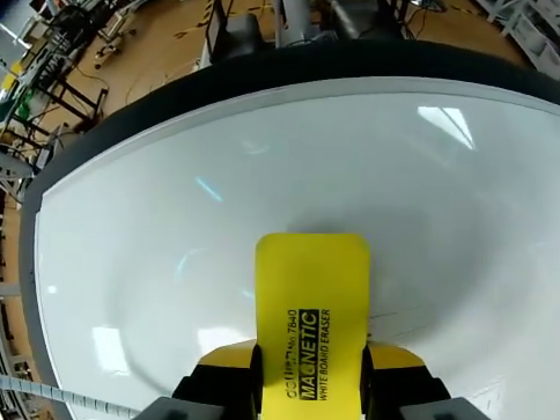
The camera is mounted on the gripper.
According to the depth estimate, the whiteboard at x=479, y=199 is 11.3 centimeters from the camera.
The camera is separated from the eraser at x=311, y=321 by 8.6 centimeters.
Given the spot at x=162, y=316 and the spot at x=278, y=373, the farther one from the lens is the spot at x=162, y=316.
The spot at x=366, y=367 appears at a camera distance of 7.4 centimeters.
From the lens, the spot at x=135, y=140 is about 17.3 centimeters away.
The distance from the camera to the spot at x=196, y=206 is 14.6 centimeters.
